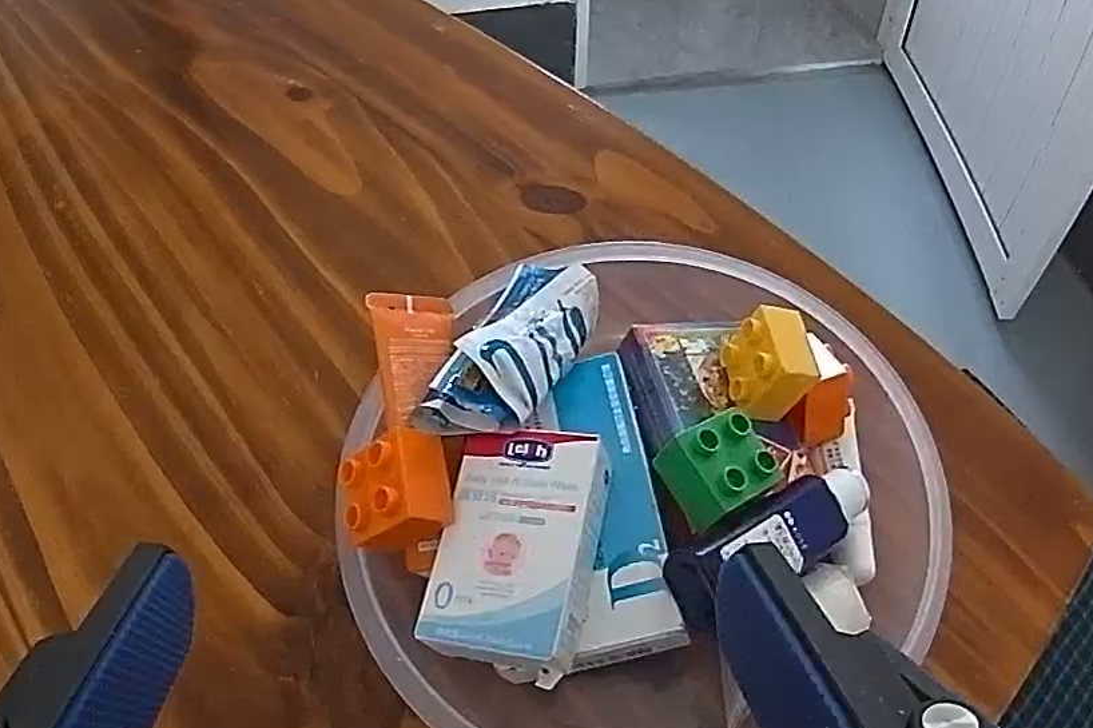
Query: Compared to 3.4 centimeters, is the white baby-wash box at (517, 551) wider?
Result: yes
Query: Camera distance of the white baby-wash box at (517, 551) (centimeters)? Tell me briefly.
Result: The white baby-wash box at (517, 551) lies at roughly 24.2 centimeters from the camera.
